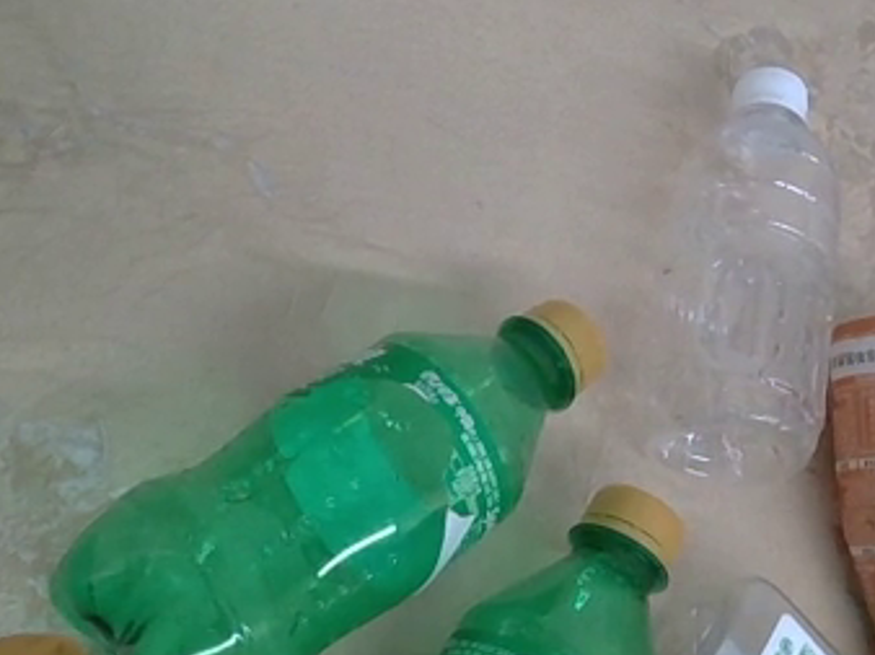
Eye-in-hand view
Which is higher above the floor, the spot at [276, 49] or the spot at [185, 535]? spot at [185, 535]
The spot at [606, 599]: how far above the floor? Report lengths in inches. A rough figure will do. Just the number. 2
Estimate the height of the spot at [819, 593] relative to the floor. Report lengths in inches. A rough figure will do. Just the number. 0
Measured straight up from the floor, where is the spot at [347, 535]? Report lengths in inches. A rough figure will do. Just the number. 2
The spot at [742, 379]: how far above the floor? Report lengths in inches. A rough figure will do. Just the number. 2
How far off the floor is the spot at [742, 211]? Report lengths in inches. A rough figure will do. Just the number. 2
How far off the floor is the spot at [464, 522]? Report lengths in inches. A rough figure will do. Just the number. 2
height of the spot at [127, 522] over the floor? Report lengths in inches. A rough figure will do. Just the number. 2
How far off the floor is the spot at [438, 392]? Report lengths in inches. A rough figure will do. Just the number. 2
